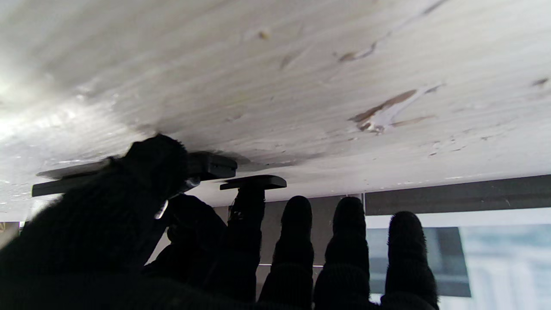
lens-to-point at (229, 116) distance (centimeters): 9
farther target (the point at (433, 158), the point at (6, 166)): point at (433, 158)
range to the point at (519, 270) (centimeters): 40
